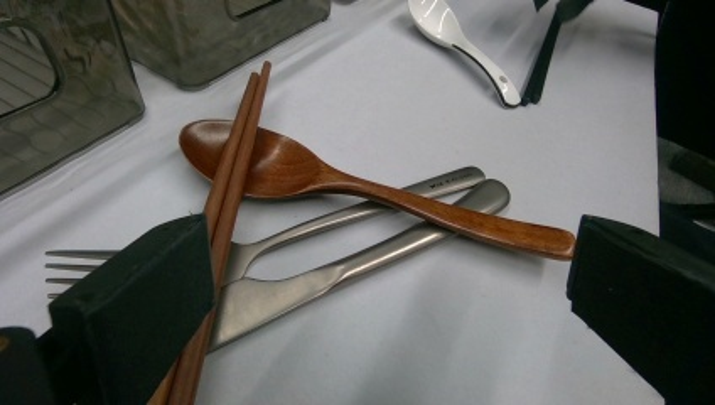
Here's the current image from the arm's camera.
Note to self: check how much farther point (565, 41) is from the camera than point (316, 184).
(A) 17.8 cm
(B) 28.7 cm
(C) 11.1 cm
A
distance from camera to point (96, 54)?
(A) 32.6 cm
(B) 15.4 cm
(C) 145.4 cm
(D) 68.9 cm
B
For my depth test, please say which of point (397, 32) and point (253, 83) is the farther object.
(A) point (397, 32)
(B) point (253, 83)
A
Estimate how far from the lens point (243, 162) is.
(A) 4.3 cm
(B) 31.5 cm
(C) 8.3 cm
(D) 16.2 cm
D
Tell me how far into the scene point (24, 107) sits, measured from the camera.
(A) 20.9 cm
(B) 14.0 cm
B
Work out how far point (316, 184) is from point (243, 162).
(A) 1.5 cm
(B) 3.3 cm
B
